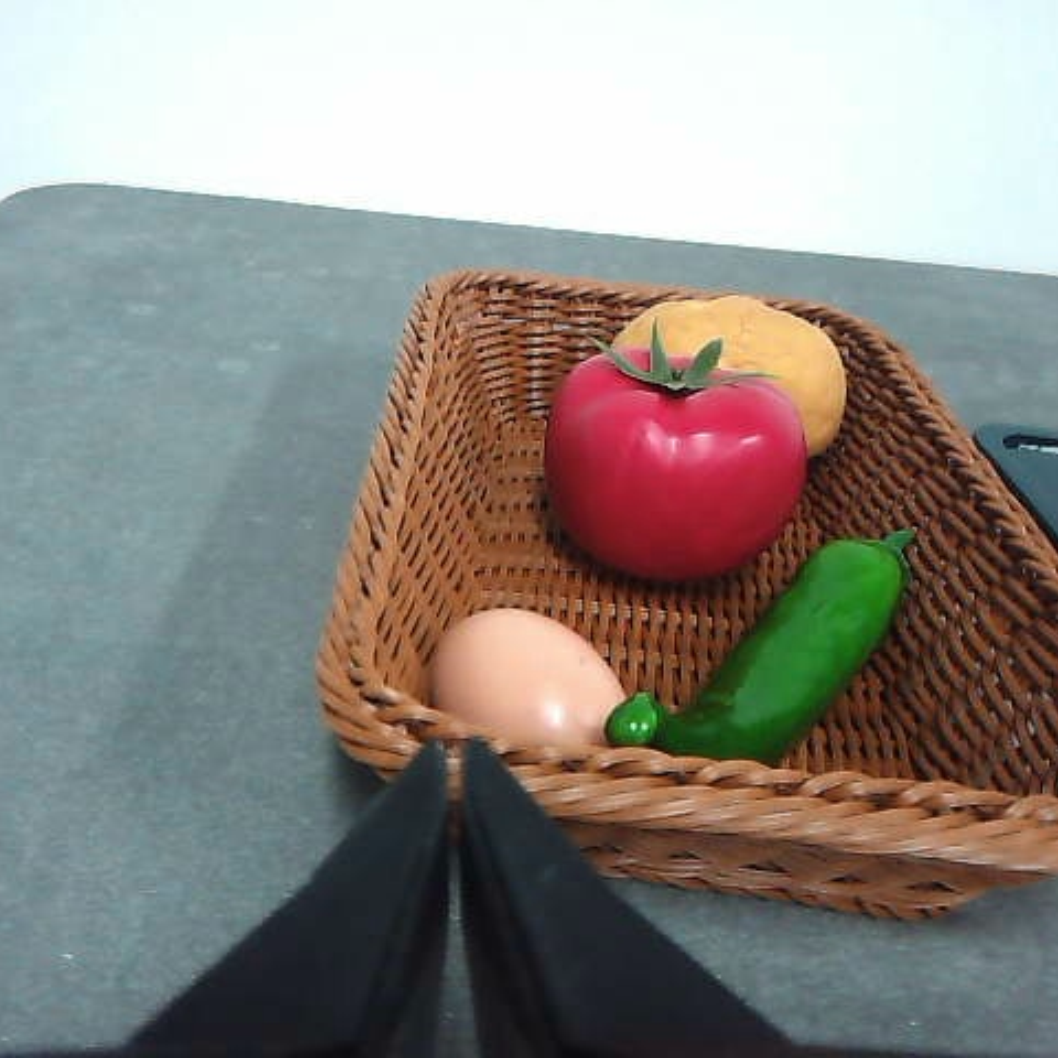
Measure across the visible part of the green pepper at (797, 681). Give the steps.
Actual size ≈ 3.1 cm
Edge pixels: (754, 627), (824, 715)
Apparent size = √((824 − 754)² + (715 − 627)²) = 112 px
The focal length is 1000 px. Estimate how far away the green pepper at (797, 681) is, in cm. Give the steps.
Depth = focal length × actual size ÷ apparent size = 1000 × 3.1 ÷ 112 = 27.7 cm
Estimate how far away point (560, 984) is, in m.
0.073
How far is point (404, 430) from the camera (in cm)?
31.4
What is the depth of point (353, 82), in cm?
66.6
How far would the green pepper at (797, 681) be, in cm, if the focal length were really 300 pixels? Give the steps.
Depth = focal length × actual size ÷ apparent size = 300 × 3.1 ÷ 112 = 8.3 cm
